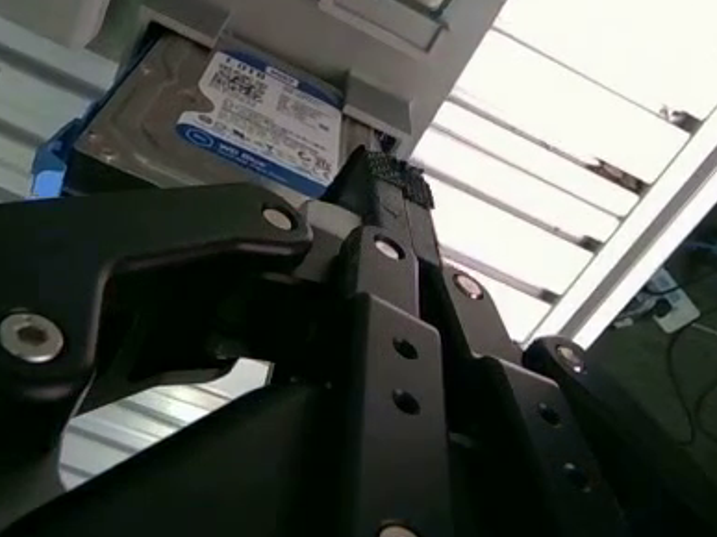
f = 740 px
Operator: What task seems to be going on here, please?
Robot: Handling a hard drive with a gripper, it seems.
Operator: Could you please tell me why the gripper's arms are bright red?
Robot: They're actually black.
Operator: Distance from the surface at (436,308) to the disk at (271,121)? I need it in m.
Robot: 0.173
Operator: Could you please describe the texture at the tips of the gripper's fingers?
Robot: The fingertips have a dark, rough, bumpy texture.
